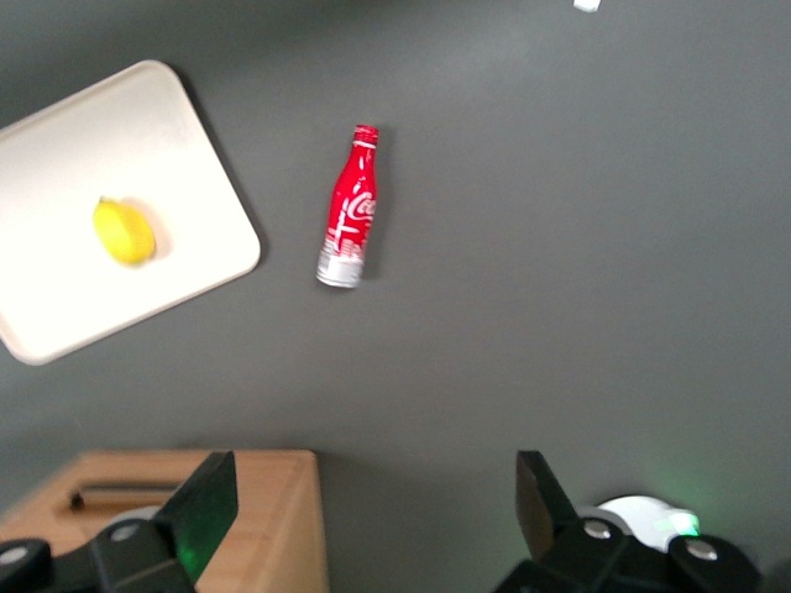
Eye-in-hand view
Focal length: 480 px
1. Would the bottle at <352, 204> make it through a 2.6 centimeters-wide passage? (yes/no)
No.
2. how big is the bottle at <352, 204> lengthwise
18.4 centimeters.
